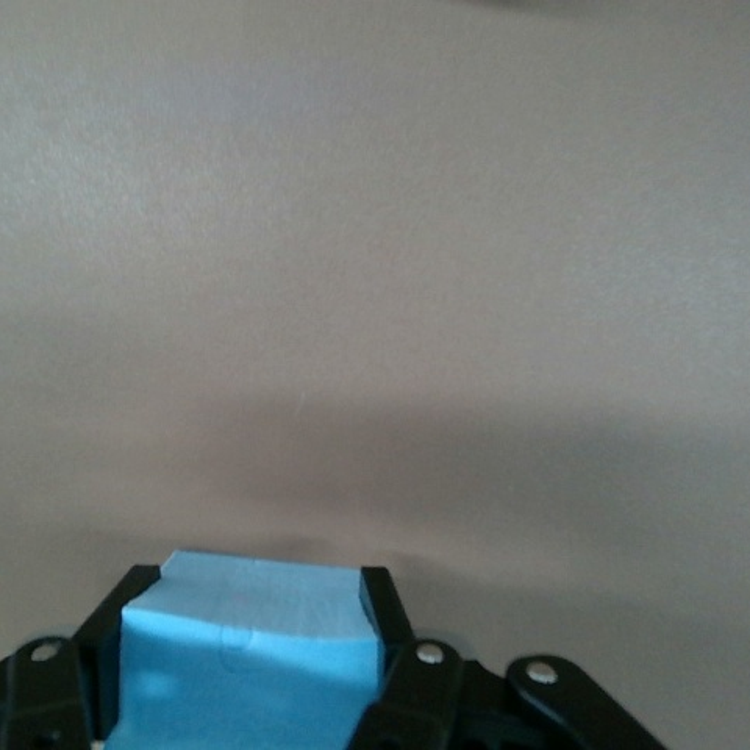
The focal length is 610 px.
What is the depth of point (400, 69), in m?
0.159
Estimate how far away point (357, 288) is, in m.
0.166
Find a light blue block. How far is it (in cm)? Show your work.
Location: (247, 655)
Opposite edges: (121, 650), (382, 650)
Span in pixels = 382 - 121 = 261 px
Actual span ≈ 5.3 cm
Depth = focal length * actual span / span in pixels = 610 * 5.3 / 261 = 12.4 cm
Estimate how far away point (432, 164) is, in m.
0.161
